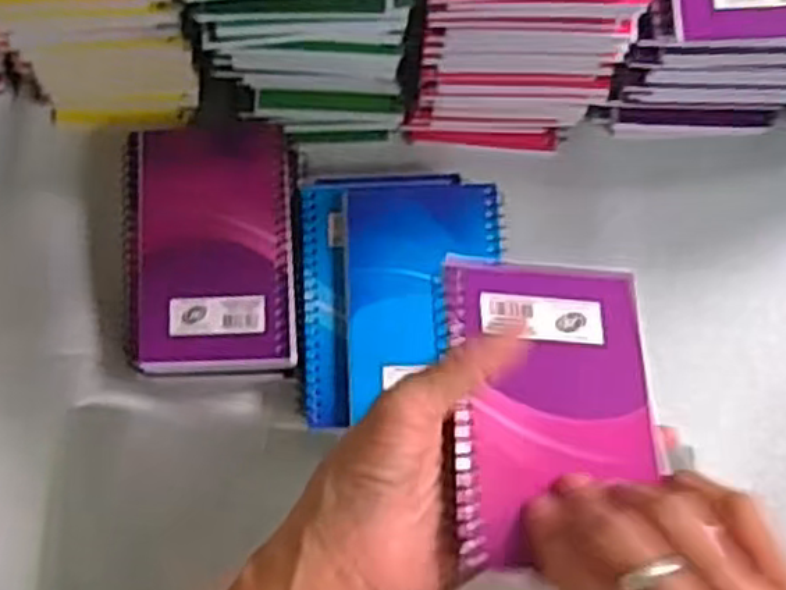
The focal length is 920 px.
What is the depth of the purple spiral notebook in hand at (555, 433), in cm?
36.5
